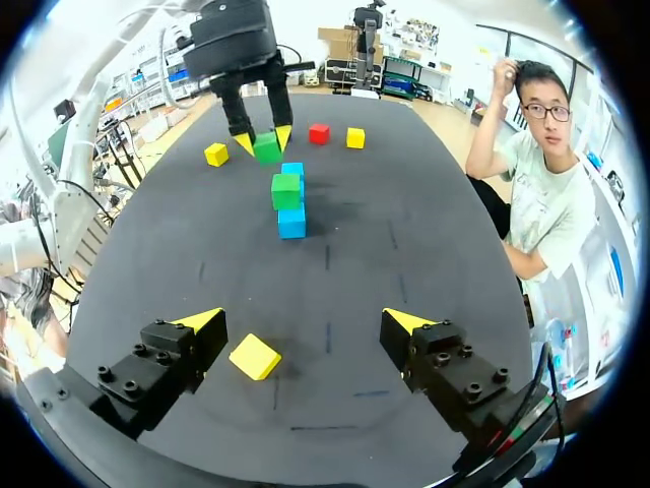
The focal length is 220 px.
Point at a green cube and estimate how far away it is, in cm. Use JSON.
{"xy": [285, 187], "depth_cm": 21.9}
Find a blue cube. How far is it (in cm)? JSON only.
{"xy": [291, 221], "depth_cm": 23.3}
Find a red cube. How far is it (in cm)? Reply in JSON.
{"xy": [319, 131], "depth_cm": 36.6}
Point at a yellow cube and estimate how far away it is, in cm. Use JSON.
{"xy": [251, 356], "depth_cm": 14.7}
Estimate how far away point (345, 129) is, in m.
0.430
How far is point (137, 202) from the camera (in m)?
0.300
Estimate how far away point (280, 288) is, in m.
0.216
